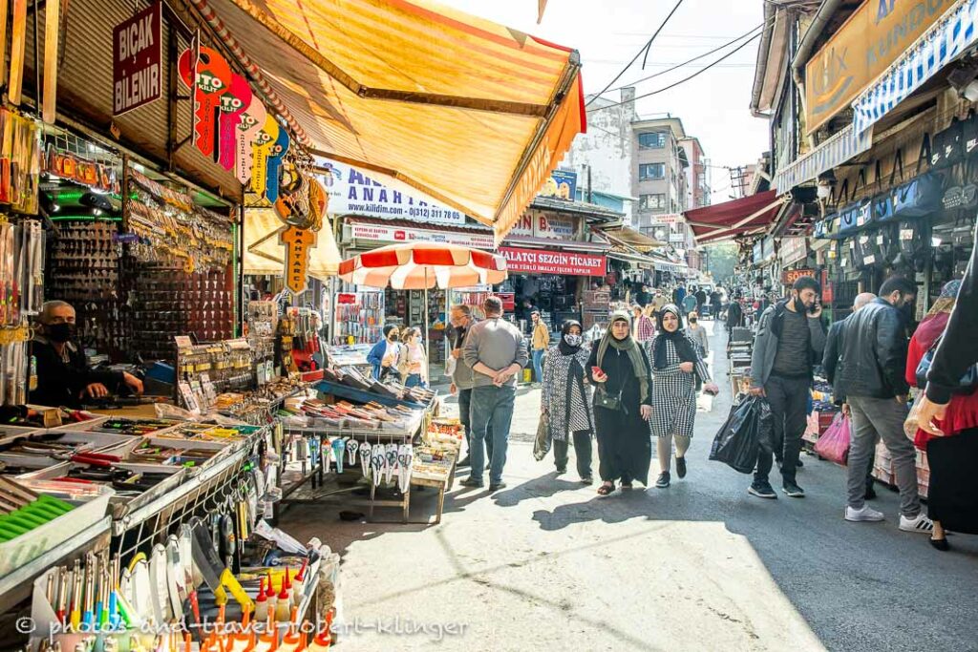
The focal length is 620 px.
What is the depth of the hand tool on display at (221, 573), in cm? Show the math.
Opposite edges: (192, 522), (249, 614)
Actual size ≈ 46.9 cm
Apparent size = sqrt((249 - 192)^2 + (614 - 522)^2) = 108 px
Depth = focal length * actual size / apparent size = 620 * 46.9 / 108 = 269.2 cm
